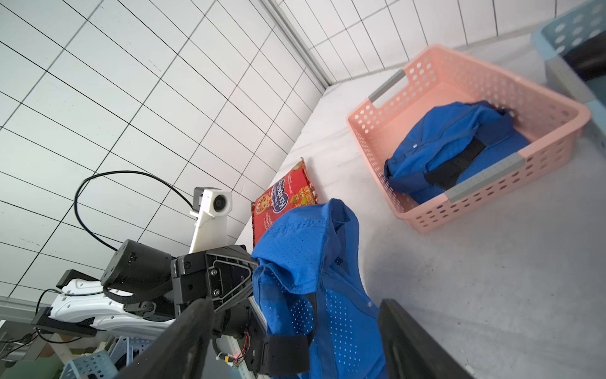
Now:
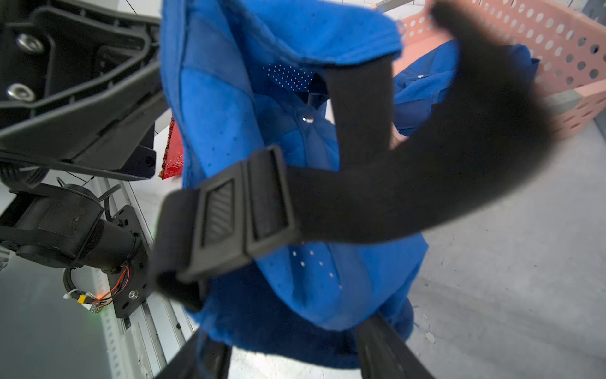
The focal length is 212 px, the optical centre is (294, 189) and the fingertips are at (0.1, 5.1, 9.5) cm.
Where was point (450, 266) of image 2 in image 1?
[476, 304]
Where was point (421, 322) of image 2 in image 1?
[460, 357]
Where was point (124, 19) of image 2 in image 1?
[240, 260]
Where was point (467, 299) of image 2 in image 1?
[495, 332]
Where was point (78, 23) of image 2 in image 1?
[226, 263]
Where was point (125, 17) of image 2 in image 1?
[240, 260]
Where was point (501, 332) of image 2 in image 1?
[529, 359]
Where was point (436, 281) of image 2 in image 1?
[466, 319]
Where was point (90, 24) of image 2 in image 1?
[229, 263]
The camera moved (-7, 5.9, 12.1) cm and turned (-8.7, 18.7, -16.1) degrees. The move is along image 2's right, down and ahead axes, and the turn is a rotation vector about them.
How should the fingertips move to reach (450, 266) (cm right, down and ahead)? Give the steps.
Match in image 1: (476, 304)
Lens distortion: small
Without the rotation = (476, 304) rotated by (8.7, -18.7, 16.1) degrees = (348, 278)
Disparity in x = 348 − 450 = -102 px
Pixels from centre = 348 − 294 = 54 px
Depth = (focal length × move right − pixels from centre × move ahead) ÷ disparity = (212 × (-7) − 54 × 12.1) ÷ (-102) = (-1484 − 653.4) ÷ (-102) = -2137.4 ÷ (-102) = 21.0 cm
Right of the camera ≈ 15.5 cm
Down from the camera ≈ 7.1 cm
Offset = (right, down, depth) − fingertips = (15.5, 7.1, 21.0) − (0.1, 5.1, 9.5) = (15.4, 2.0, 11.5) cm
Would the fingertips close on that exact spot? no
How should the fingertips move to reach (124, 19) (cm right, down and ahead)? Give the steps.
Match in image 1: (240, 260)
Lens distortion: small, but non-square pixels can throw off triangulation
Estimated depth ≈ 7.7 cm
Right of the camera ≈ -6.2 cm
Down from the camera ≈ -5.8 cm
Offset = (right, down, depth) − fingertips = (-6.2, -5.8, 7.7) − (0.1, 5.1, 9.5) = (-6.3, -10.9, -1.8) cm
Would the fingertips close on that exact spot? no
